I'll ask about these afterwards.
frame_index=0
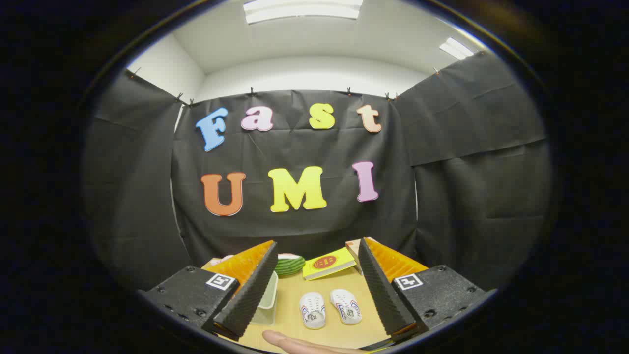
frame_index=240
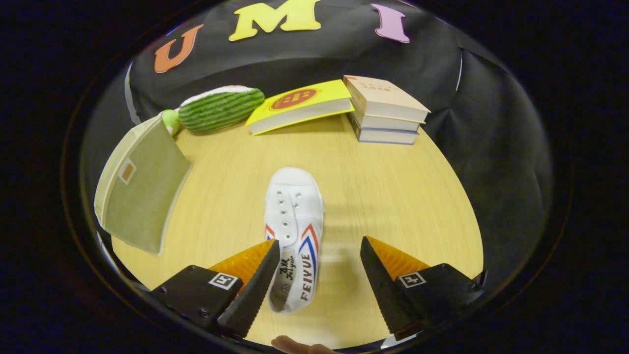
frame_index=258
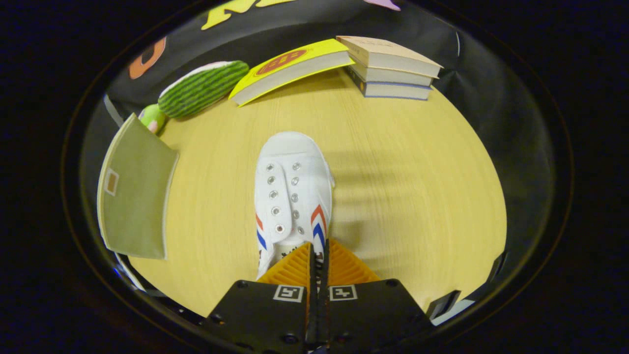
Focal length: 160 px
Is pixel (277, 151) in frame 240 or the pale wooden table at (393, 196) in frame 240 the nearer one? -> the pale wooden table at (393, 196) in frame 240
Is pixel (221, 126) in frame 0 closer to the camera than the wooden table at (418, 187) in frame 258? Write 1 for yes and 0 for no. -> 0
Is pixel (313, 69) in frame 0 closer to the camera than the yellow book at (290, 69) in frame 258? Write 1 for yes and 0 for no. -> 0
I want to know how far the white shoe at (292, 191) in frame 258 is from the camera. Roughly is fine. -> 0.15 metres
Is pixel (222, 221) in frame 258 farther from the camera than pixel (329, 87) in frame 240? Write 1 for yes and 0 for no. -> 0
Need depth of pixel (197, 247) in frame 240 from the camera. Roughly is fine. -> 0.18 metres
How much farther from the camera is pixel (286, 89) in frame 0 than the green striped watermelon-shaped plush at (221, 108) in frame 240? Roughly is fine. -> 0.82 metres
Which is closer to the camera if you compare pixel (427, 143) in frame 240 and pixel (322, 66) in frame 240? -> pixel (427, 143) in frame 240
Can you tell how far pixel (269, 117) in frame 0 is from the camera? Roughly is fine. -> 1.07 metres
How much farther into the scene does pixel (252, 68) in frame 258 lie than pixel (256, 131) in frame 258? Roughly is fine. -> 0.06 metres
